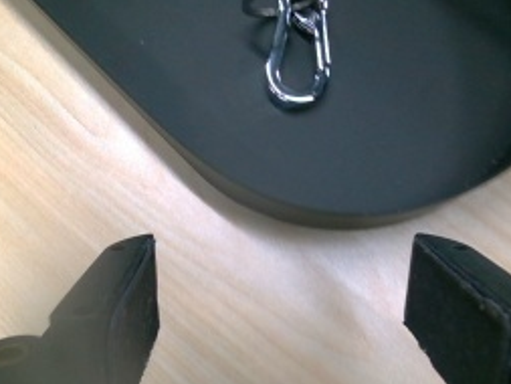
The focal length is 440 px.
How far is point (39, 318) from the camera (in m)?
0.158
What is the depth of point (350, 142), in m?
0.161
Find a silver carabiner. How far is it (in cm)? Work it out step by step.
Position in the image: (308, 19)
Edges: (269, 52), (328, 52)
Span in the image = 328 − 269 = 59 px
Physical span ≈ 2.2 cm
Distance from the camera = focal length × physical span / span in the image = 440 × 2.2 / 59 = 16.4 cm
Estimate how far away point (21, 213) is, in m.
0.165
